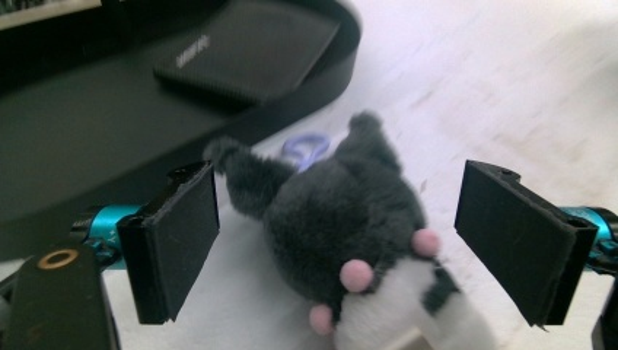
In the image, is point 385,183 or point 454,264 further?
point 454,264

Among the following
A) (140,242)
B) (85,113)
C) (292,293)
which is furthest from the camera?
(85,113)

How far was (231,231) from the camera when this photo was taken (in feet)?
0.525

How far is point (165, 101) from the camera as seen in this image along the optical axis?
0.690 ft

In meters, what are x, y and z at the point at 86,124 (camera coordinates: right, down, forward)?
(-0.137, -0.031, 0.194)

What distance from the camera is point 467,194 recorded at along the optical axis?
10.1cm

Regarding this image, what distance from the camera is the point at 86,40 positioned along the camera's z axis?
9.00 inches

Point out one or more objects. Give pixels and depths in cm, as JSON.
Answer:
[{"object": "grey-and-white plush toy", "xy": [350, 235], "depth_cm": 10.8}, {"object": "black wallet", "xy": [249, 48], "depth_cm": 22.7}]

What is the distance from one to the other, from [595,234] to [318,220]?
0.072m

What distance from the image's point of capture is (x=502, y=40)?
28.8 centimetres

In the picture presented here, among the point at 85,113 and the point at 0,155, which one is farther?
the point at 85,113

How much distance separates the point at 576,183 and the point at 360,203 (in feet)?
0.548

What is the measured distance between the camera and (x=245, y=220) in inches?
6.45

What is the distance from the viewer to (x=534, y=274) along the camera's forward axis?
72 mm

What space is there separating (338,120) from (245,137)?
0.066m

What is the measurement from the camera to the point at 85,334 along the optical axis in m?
0.045

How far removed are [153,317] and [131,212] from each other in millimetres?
26

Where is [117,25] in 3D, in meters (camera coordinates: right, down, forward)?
(-0.139, -0.108, 0.227)
